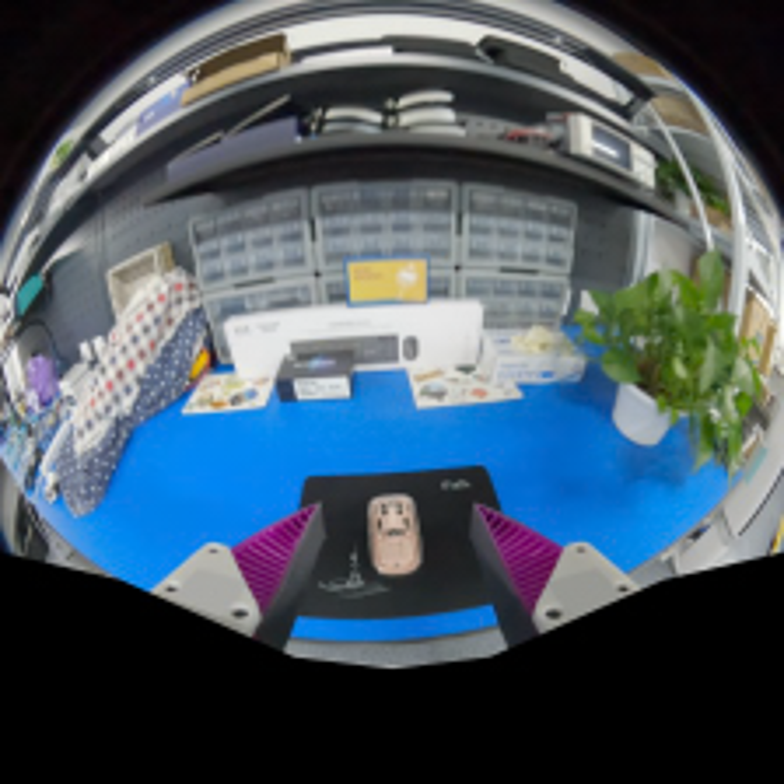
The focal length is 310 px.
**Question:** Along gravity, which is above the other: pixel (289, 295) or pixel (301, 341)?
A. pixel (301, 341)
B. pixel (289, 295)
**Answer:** B.

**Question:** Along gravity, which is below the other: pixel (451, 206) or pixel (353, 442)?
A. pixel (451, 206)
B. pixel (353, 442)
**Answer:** B.

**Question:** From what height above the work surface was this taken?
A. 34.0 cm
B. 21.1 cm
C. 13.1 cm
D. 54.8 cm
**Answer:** A.

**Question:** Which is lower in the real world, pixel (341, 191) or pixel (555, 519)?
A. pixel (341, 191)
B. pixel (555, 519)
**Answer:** B.

